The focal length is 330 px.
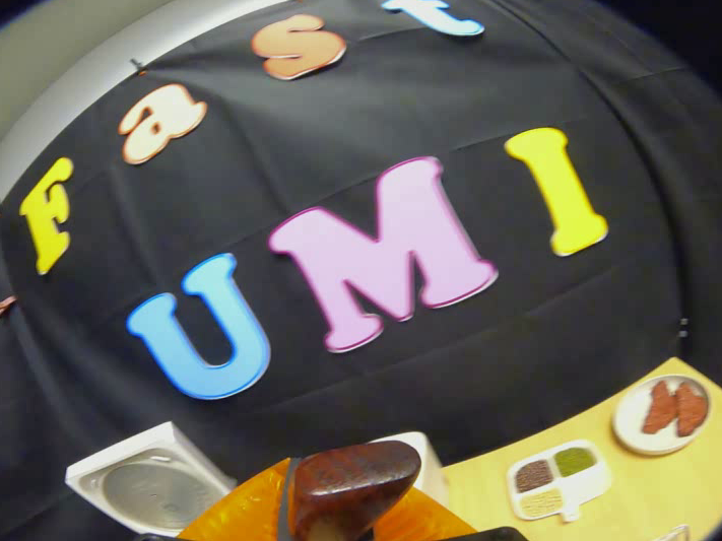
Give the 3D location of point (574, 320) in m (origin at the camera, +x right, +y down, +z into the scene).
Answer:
(0.465, 0.099, 0.585)

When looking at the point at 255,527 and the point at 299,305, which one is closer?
the point at 255,527

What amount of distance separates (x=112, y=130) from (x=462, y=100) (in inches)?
34.29

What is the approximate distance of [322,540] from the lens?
61mm

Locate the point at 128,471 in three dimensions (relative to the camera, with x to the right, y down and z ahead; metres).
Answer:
(-0.307, 0.296, 0.269)

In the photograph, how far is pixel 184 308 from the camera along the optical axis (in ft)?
2.026

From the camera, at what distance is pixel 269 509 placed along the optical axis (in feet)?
0.245

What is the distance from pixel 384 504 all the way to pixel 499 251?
60.3 cm

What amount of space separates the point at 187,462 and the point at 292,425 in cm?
34.0

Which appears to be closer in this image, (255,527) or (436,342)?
(255,527)

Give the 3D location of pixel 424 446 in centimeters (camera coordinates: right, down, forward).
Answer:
(10.9, 30.1, 42.9)

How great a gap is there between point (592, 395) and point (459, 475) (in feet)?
1.326

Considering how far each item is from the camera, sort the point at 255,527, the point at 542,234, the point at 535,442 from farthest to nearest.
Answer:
the point at 542,234 → the point at 535,442 → the point at 255,527

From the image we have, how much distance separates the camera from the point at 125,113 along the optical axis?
61.0 centimetres

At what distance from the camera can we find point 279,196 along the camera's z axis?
0.606 metres

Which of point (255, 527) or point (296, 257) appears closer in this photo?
point (255, 527)

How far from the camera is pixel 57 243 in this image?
0.593 meters

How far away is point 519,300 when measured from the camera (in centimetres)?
59.1

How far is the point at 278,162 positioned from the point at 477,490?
793 millimetres

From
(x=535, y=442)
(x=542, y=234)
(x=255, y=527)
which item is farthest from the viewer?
(x=542, y=234)

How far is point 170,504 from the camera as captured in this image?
0.292 metres

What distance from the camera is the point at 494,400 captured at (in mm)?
598

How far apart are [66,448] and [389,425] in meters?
1.053
